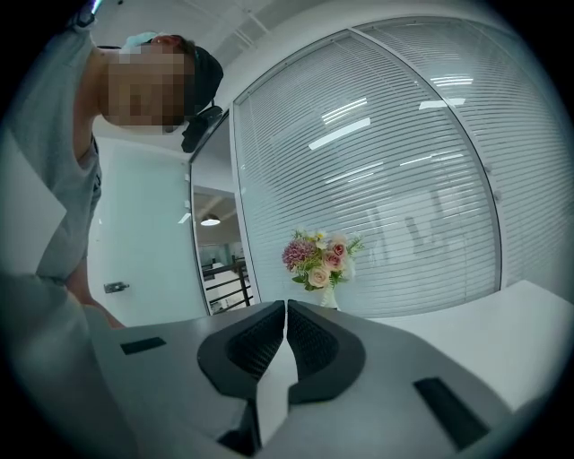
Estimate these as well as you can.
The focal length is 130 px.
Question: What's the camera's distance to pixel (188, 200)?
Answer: 1303 millimeters

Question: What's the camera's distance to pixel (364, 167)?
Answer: 425 millimeters

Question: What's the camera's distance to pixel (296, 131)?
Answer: 573 millimeters

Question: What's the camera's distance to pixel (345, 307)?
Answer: 463 millimeters

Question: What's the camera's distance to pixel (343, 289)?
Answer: 472 millimeters

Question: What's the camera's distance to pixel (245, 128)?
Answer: 775 millimeters

